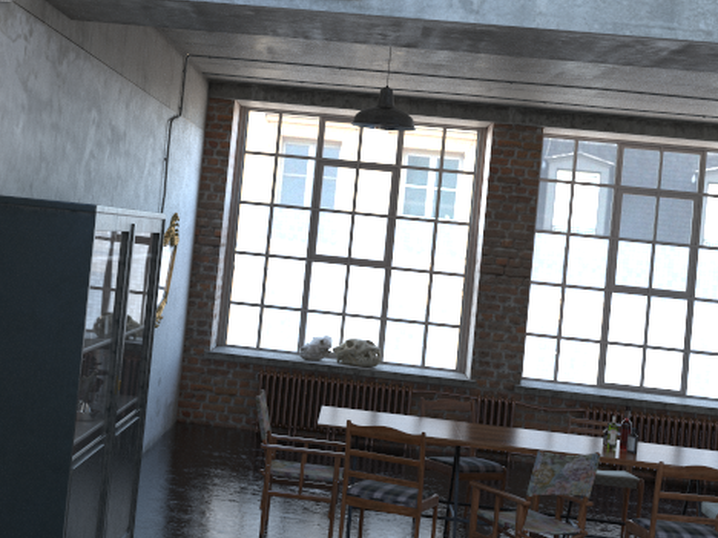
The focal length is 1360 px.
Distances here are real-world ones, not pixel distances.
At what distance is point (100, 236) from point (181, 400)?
8753mm

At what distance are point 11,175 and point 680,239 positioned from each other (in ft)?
34.8

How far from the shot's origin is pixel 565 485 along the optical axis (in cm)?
932

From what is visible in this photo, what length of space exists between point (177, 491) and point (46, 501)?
4.97 m

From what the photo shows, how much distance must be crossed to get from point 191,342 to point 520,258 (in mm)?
3809

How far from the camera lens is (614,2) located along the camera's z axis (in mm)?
7042

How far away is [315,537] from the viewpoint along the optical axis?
1041cm

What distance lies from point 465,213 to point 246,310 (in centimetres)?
282

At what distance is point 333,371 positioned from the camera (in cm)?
1536

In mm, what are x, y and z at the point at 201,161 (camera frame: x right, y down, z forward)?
(-1783, -1217, 15357)

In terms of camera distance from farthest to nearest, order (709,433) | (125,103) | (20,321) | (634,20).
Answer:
1. (709,433)
2. (125,103)
3. (634,20)
4. (20,321)

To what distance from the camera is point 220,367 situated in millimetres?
15458

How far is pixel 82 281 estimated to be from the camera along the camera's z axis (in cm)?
655

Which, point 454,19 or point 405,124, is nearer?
point 454,19

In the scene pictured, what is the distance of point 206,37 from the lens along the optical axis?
11821 millimetres

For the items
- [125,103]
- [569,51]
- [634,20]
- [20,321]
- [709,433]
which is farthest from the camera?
[709,433]

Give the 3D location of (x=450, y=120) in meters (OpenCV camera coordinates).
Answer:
(1.03, -1.69, 15.52)

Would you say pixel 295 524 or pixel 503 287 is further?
pixel 503 287

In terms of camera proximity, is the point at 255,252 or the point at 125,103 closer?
the point at 125,103

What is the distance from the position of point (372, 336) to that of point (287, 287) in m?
1.14

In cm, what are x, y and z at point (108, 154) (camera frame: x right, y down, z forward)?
(-182, -83, 977)

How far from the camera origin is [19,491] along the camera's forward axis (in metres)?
6.57

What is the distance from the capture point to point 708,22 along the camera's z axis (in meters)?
7.04
